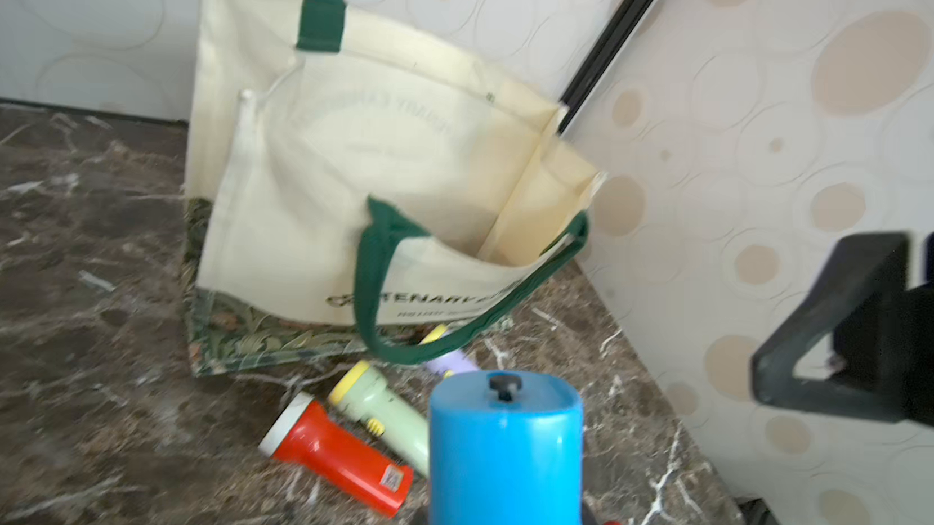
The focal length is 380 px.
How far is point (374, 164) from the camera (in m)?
0.39
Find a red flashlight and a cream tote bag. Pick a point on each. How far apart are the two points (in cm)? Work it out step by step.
Red flashlight: at (307, 440), depth ≈ 28.7 cm
Cream tote bag: at (393, 178), depth ≈ 40.8 cm
Gap across the image ≈ 22.9 cm
Depth gap = 40.8 - 28.7 = 12.1 cm
Total distance = √(gap across the image² + depth gap²) = √(22.9² + 12.1²) = 25.9 cm
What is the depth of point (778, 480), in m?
0.60
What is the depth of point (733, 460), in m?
0.64
